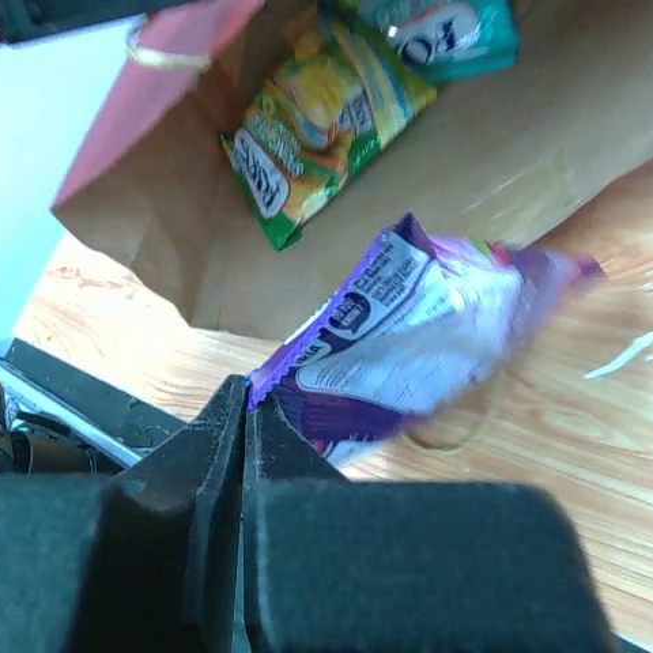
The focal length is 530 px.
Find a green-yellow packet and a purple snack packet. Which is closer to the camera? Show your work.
Green-yellow packet: pixel (321, 123), depth ~ 37.4 cm
Purple snack packet: pixel (423, 333), depth ~ 14.4 cm
Depths: 14.4 < 37.4
Closer: purple snack packet
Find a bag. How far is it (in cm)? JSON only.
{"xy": [573, 123], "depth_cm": 28.9}
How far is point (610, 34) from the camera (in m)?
0.299
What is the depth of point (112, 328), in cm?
47.5
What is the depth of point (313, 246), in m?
0.358
